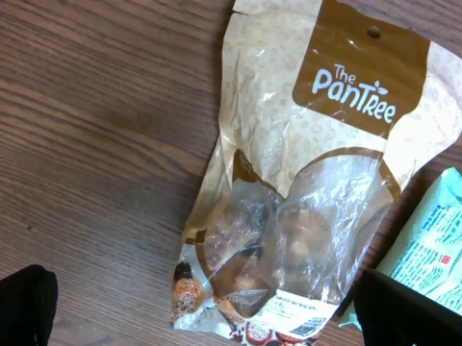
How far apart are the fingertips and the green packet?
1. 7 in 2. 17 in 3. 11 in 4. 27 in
1.
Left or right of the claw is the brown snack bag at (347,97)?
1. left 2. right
2.
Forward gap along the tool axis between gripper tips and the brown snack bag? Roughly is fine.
4 in.
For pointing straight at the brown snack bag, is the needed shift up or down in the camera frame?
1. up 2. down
1.
